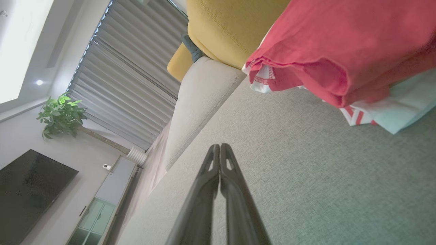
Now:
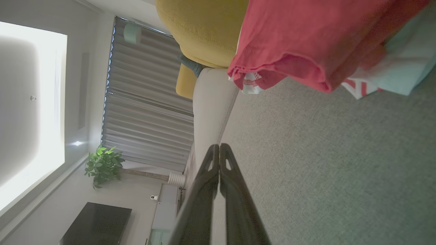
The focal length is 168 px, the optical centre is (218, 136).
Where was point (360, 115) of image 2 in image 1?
[348, 140]
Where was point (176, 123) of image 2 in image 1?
[156, 99]
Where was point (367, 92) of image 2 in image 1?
[361, 122]
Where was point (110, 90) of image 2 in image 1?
[96, 39]
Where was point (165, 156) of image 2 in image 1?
[132, 128]
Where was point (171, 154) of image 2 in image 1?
[139, 129]
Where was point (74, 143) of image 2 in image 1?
[35, 81]
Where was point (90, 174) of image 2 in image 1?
[43, 121]
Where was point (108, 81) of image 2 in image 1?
[97, 30]
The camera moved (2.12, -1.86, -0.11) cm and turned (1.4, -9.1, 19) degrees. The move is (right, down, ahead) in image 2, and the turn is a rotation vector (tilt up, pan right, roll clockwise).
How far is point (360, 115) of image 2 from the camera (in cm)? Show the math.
Same point in image 1: (348, 140)
Lens distortion: small
Corrected for the turn = (348, 140) rotated by (-1.4, 9.1, -19) degrees = (390, 91)
Shift in x = 390 - 360 = 30 px
Pixels from centre = 390 - 218 = 172 px
Depth = (focal length * move right - pixels from centre * move ahead) / shift = (168 * 2.12 - 172 * (-0.11)) / 30 = (356.16 - (-18.92)) / 30 = 375.08 / 30 = 12.5 cm
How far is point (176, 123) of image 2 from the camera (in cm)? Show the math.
Same point in image 1: (156, 99)
Lens distortion: small
Corrected for the turn = (156, 99) rotated by (-1.4, 9.1, -19) degrees = (177, 122)
Shift in x = 177 - 176 = 1 px, too small to triangulate
Depth ≈ 401.9 cm
